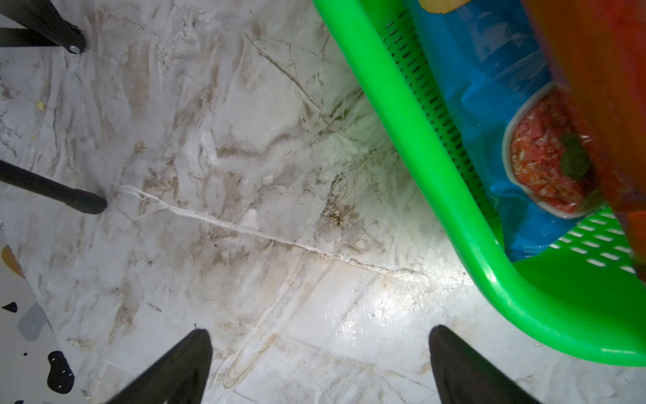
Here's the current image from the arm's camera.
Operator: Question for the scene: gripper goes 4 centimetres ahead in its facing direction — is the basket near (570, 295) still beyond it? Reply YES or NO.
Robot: NO
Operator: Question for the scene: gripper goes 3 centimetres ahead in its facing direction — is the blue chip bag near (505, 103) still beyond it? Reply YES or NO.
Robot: YES
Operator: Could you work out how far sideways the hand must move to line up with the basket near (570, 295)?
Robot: right: 12.7 centimetres
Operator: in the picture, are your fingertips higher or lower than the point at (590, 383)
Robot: higher
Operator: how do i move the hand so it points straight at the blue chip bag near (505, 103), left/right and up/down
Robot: right: 9.6 centimetres; up: 8.1 centimetres
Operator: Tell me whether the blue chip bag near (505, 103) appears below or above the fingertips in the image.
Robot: above
